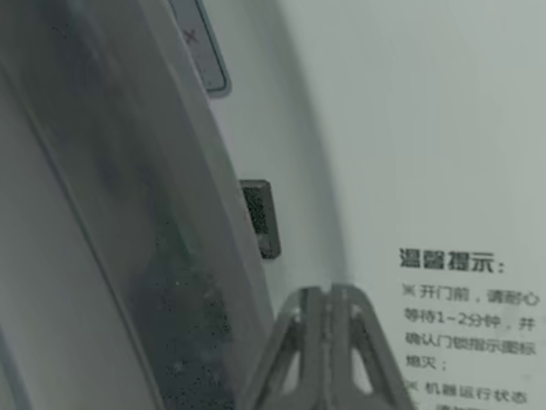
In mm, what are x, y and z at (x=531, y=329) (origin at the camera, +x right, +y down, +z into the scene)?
(57, 28, 144)

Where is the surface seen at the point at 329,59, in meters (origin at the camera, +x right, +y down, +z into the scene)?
(0.011, -0.028, 0.132)

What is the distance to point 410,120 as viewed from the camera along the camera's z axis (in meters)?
0.13

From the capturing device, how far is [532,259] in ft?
0.45

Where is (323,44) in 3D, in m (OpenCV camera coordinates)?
(0.010, -0.031, 0.131)

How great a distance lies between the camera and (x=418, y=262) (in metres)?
0.14

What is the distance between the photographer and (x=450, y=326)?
0.15 m

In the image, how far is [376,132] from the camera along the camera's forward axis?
0.441ft

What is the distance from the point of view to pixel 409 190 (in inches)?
5.45

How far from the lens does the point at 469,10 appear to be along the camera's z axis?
0.12 m

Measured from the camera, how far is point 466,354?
0.493ft

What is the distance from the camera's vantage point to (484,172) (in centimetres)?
13.3
